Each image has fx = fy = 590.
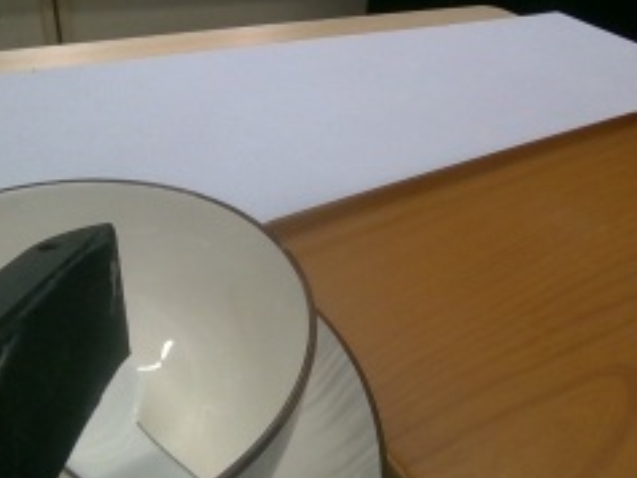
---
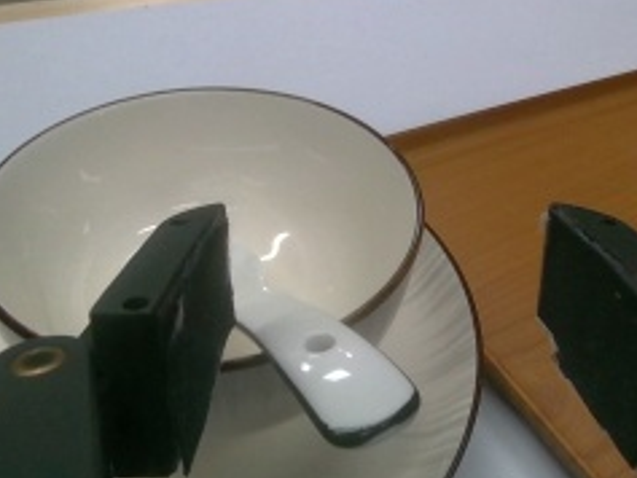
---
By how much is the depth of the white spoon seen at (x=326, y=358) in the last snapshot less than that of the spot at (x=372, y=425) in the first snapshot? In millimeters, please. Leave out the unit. 69
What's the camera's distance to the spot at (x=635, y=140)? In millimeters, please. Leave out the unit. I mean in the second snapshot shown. 310
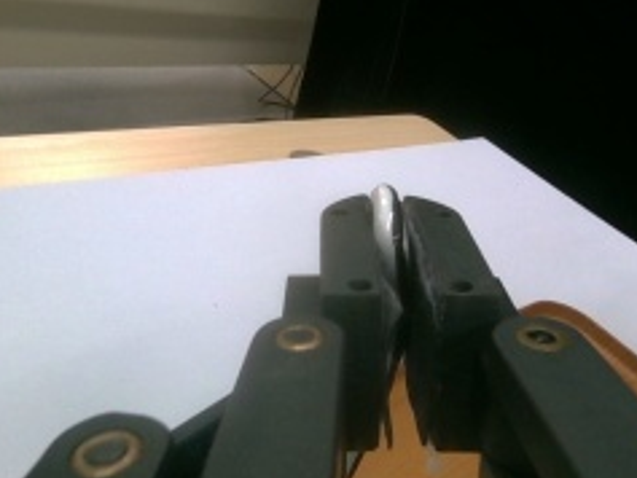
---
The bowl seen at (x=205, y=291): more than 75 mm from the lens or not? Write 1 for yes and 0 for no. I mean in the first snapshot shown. 1
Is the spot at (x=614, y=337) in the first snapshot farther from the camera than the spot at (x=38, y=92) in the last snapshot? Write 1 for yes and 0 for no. 0
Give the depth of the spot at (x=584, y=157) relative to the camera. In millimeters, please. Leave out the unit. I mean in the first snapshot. 382
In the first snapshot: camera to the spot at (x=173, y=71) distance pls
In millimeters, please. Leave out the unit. 425
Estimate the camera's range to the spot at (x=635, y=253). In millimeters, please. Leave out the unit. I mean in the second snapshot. 76
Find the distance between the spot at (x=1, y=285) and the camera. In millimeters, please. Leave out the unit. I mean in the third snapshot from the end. 74
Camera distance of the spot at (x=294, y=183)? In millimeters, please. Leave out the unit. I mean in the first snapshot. 322
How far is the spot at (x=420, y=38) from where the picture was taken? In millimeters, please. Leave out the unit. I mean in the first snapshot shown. 549
